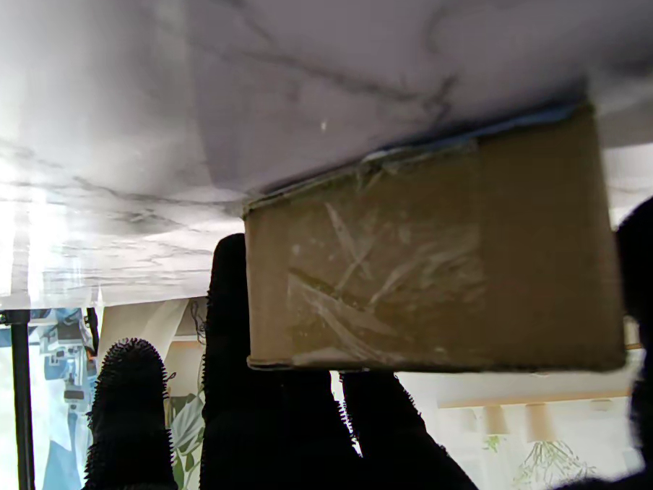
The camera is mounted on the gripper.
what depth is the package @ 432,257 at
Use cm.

It's 6.9 cm away.

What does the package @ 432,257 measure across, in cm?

I'd put it at 4.0 cm.

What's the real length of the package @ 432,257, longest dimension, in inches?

2.8 in or so.

